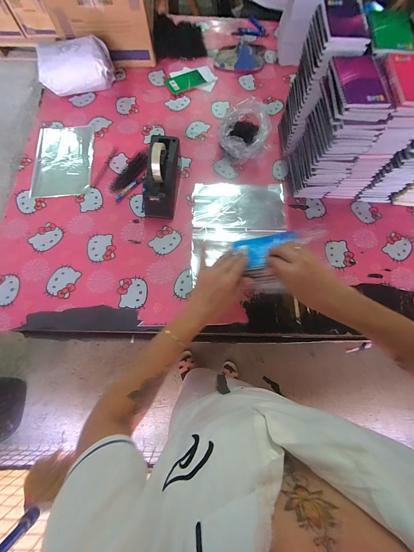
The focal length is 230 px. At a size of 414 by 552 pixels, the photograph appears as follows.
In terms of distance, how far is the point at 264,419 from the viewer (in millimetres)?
268

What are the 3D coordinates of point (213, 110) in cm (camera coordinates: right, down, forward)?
(2.2, -56.4, 78.7)

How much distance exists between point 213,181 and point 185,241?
0.730 ft

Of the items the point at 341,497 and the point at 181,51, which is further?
the point at 181,51

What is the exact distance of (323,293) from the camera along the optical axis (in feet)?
1.162

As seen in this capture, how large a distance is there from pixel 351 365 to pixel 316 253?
1134 mm

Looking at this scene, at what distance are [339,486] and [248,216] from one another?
0.574 meters

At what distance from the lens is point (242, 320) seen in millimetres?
566

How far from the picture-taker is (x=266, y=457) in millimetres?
226

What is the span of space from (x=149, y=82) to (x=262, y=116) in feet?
1.532

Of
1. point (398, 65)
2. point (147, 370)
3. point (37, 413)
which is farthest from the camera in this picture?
point (37, 413)

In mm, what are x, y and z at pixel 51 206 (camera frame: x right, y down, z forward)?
(-445, -200, 661)

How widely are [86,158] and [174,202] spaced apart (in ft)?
1.049

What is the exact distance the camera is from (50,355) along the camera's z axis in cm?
139.5

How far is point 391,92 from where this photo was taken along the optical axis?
1.403 feet

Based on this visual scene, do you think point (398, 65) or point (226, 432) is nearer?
point (226, 432)

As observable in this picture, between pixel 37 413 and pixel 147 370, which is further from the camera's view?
pixel 37 413

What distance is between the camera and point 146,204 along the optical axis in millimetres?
628

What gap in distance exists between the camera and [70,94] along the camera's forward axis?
0.774 metres

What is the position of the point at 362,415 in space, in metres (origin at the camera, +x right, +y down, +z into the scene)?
(0.929, 0.832, 1.380)

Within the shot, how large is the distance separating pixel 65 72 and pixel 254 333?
0.958m

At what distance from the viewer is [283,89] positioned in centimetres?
80.6

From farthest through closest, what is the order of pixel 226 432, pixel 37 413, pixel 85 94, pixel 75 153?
1. pixel 37 413
2. pixel 85 94
3. pixel 75 153
4. pixel 226 432
